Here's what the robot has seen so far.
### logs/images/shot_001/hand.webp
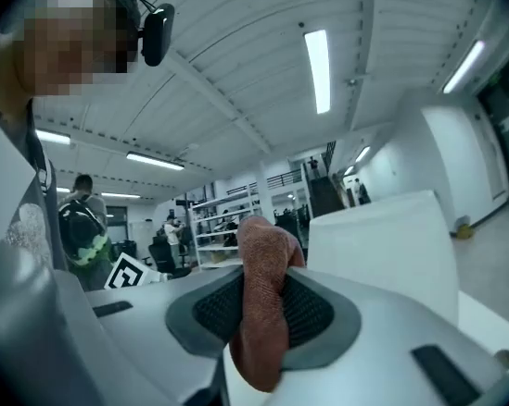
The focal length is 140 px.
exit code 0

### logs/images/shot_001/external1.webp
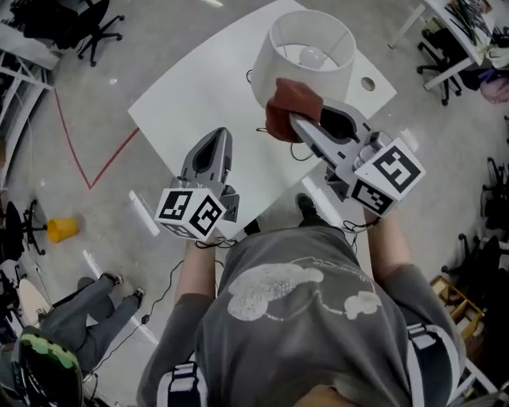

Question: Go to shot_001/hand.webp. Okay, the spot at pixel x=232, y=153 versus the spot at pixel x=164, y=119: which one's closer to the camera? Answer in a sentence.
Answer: Measured from the camera, the closer of the spot at pixel x=232, y=153 and the spot at pixel x=164, y=119 is the spot at pixel x=164, y=119.

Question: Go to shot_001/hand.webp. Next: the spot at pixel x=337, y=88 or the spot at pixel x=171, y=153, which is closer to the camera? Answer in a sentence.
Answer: Depth-wise, of the spot at pixel x=337, y=88 and the spot at pixel x=171, y=153, the nearer is the spot at pixel x=337, y=88.

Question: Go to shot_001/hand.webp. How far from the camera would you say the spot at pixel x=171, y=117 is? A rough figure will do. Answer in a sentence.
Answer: The spot at pixel x=171, y=117 sits 1.9 meters from the camera.

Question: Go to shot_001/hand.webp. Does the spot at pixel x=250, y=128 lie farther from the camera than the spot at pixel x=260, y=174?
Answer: Nope

